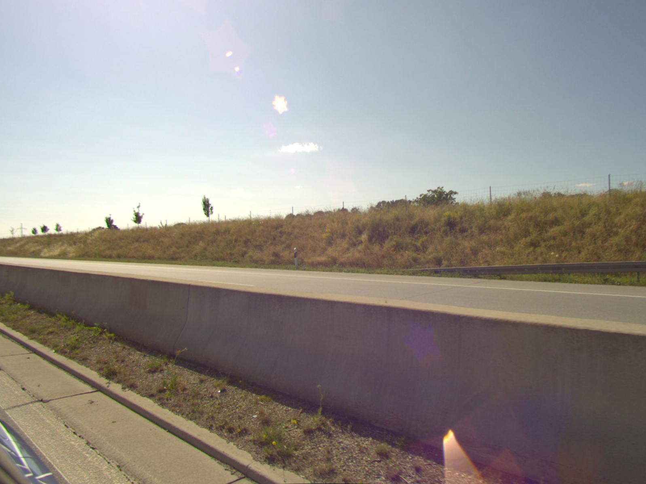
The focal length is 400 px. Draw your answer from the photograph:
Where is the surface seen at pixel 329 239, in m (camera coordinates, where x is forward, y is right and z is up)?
(26.42, 0.42, 0.16)

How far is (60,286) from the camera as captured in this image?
825 cm

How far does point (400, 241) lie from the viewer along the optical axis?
74.7ft

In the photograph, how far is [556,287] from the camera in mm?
10972

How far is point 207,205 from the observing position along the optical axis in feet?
171

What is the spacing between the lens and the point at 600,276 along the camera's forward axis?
12.5 m

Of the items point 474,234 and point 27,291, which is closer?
point 27,291

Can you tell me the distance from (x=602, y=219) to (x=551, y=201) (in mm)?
3038

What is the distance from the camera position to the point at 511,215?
20203 mm

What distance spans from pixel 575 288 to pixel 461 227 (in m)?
11.0

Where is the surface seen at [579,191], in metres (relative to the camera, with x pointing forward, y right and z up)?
(21.45, 13.86, 2.64)

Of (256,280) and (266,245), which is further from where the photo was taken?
(266,245)

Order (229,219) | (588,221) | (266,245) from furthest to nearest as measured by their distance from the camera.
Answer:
(229,219)
(266,245)
(588,221)

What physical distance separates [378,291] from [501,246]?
1064 centimetres

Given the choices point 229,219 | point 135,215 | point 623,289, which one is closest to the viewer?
point 623,289

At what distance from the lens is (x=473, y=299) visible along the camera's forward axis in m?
8.90

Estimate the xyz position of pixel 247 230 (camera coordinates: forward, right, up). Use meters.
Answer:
(34.63, -6.45, 0.91)

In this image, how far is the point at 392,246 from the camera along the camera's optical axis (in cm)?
2260

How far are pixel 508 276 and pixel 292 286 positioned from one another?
7.55m

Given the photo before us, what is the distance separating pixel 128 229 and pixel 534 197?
165ft

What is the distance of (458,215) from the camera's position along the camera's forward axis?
22267mm

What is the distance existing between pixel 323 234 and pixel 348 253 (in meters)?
3.28

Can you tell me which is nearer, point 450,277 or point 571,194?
point 450,277
